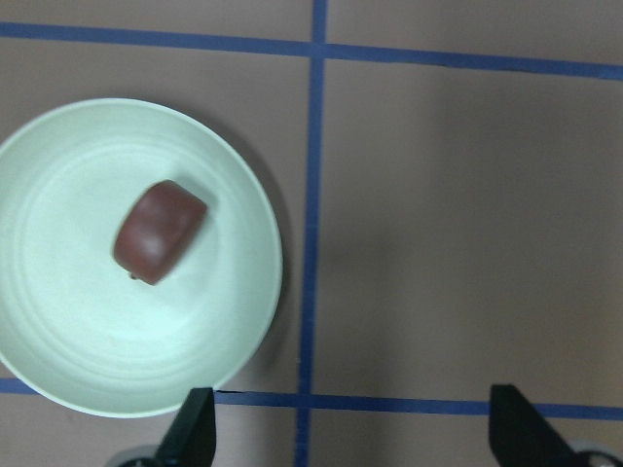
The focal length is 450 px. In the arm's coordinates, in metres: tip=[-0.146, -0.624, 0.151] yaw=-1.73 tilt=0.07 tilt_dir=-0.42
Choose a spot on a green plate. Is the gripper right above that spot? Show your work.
Green plate: at (109, 344)
Going straight down, the gripper lands at: (328, 308)
Offset right in the image ≈ -0.151 m
Offset up in the image ≈ -0.021 m
Image right, in the arm's axes = (cos(yaw), sin(yaw)) = (cos(-1.73), sin(-1.73)) = (-0.159, -0.987)
Image up, in the arm's axes = (-sin(yaw), cos(yaw)) = (0.987, -0.159)
Move = offset right · image right + offset up · image up = -0.151 · (-0.159, -0.987) + (-0.021) · (0.987, -0.159) = (0.003, 0.152) m
New position = tip + move = (-0.146, -0.624) + (0.003, 0.152) = (-0.143, -0.472) m
Length of the move = √(0.003² + 0.152²) = 0.152 m
Lined up (within 0.02 m)? 0.152 ≥ 0.02, so no
